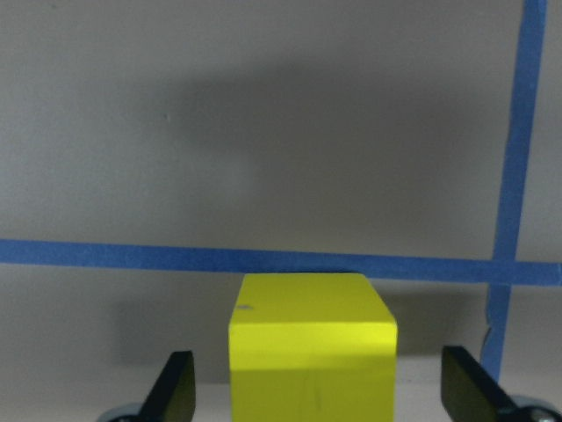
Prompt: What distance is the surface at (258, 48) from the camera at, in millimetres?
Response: Close to 155 millimetres.

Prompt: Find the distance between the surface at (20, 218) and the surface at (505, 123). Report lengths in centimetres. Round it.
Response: 20 centimetres or so.

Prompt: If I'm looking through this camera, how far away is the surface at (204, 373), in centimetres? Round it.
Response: It's 17 centimetres away.

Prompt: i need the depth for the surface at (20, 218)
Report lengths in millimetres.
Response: 162 millimetres or so.

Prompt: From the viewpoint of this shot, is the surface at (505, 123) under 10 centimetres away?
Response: No.

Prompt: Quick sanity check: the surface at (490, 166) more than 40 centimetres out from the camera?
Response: No.

